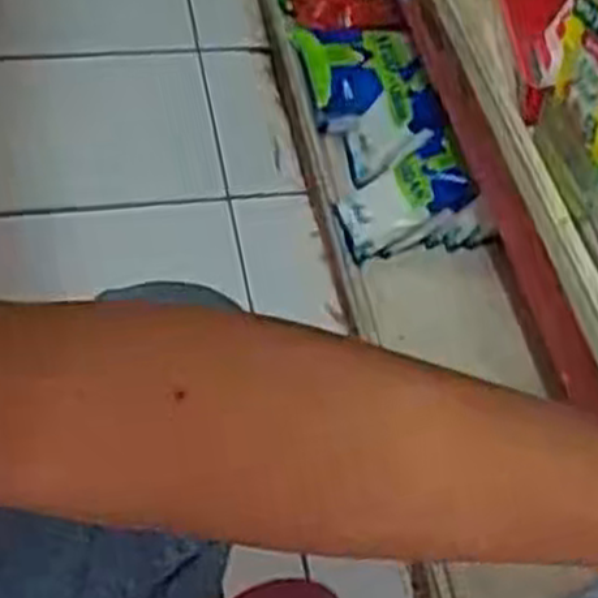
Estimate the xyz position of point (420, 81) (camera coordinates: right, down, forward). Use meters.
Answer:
(0.136, -0.242, 1.165)

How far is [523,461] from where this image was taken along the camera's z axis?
301 mm

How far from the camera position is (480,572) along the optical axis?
879 mm

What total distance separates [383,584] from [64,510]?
0.625 m

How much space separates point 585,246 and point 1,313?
33.8 cm

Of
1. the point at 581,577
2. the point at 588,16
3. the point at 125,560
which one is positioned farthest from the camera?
the point at 581,577

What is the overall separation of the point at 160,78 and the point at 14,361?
3.782 feet

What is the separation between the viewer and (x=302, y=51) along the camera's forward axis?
1346 millimetres

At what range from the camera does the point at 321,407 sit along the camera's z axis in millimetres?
311

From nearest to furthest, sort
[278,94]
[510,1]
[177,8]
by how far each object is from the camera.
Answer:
[510,1] < [278,94] < [177,8]

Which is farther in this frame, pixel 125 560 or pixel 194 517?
pixel 125 560

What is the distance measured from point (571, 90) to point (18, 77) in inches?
40.38

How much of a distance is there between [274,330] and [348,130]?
3.038 ft

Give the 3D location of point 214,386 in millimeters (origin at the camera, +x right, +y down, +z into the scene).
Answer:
(-26, 27, 317)

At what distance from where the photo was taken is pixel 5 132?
148.1 cm

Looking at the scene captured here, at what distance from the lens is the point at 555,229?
1.847 feet

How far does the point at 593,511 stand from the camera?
302 mm

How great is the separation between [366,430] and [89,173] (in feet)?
3.830

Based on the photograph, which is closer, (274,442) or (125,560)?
(274,442)

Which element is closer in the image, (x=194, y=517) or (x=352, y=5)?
(x=194, y=517)

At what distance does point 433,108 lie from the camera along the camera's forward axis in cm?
115.1

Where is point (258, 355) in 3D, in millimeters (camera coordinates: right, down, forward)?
(-13, 18, 324)

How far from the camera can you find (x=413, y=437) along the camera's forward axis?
30.7 cm
